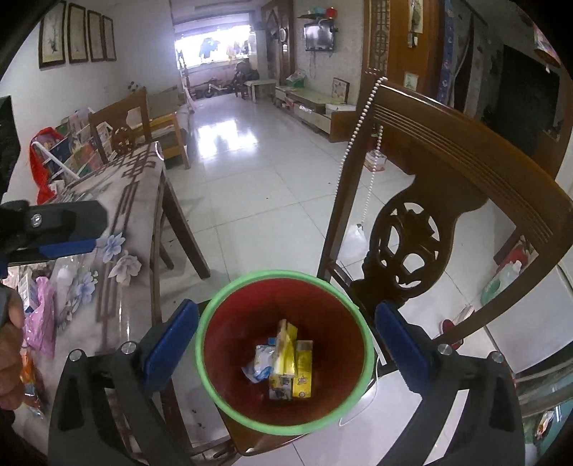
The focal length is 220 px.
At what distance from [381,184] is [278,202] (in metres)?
0.892

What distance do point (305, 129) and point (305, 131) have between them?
3.04 inches

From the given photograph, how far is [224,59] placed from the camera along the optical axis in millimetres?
3736

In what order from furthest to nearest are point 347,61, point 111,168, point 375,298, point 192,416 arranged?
point 347,61
point 192,416
point 111,168
point 375,298

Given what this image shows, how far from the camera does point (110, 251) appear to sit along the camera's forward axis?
0.926 feet

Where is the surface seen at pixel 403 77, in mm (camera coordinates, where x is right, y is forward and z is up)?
(1025, 1332, 1435)

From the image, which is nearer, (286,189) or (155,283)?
(155,283)

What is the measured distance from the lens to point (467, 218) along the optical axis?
142.6 cm

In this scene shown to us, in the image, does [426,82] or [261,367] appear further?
[426,82]

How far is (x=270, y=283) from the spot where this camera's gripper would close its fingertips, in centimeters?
22.3

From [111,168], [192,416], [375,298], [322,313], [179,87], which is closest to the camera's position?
[322,313]

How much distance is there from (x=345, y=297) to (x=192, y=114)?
4.445 m

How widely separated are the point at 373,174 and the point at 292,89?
2.204 metres

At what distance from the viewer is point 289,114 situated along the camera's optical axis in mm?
2992

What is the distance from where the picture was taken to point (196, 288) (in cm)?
107.0

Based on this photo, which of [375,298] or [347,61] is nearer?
[375,298]

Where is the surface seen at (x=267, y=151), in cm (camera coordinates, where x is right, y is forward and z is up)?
(-19.3, 209.6, 90.8)

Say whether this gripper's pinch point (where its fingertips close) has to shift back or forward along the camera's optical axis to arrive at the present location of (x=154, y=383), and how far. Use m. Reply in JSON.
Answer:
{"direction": "back", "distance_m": 0.072}

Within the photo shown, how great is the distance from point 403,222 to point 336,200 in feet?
0.541

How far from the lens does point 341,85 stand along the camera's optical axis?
2.115 m

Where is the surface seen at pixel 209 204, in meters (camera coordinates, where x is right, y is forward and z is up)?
(-0.566, 1.537, 0.273)

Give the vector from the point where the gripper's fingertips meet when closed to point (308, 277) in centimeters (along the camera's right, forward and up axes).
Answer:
(3.3, 21.3, -2.1)

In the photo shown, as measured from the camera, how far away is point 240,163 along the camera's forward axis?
6.358ft

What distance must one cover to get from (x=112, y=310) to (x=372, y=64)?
247.7cm

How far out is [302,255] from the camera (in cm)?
121.7

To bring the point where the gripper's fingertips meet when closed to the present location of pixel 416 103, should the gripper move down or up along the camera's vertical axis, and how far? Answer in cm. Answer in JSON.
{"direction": "up", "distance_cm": 24.1}

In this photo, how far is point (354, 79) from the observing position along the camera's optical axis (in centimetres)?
191.4
